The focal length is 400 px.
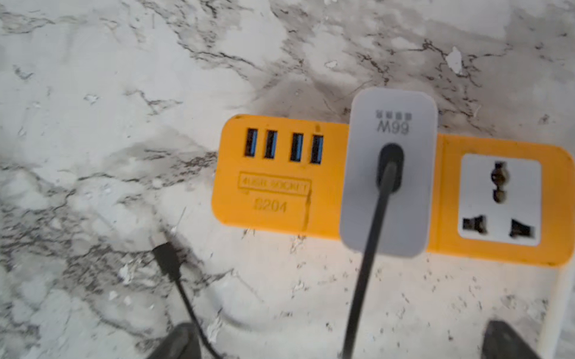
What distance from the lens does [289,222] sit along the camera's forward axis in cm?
18.3

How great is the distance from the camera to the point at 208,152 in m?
0.22

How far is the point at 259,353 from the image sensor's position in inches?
8.45

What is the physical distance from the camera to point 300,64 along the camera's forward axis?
21.6 cm

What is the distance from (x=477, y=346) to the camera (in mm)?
194

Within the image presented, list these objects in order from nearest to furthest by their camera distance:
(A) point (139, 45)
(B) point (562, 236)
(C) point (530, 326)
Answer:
(B) point (562, 236), (C) point (530, 326), (A) point (139, 45)

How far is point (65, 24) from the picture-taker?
24.5cm

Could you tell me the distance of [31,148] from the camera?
245mm

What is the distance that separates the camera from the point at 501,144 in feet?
0.54

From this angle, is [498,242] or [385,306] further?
[385,306]

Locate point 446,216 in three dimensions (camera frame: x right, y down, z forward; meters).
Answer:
(0.069, 0.014, 0.170)

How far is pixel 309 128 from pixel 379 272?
0.255ft

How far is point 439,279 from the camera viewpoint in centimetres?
19.9

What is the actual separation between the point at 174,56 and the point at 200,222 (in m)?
0.09

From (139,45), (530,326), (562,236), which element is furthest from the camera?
(139,45)

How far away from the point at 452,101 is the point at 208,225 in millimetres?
143

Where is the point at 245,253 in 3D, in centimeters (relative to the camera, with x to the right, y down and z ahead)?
(-2.1, 3.5, 21.8)

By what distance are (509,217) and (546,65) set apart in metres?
0.09

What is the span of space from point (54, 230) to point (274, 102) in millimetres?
138

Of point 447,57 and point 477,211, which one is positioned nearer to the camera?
point 477,211

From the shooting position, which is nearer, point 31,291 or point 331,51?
point 331,51

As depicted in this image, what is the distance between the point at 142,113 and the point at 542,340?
0.758 feet

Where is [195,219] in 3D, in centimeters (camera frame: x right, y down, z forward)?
(-4.8, 1.8, 22.4)
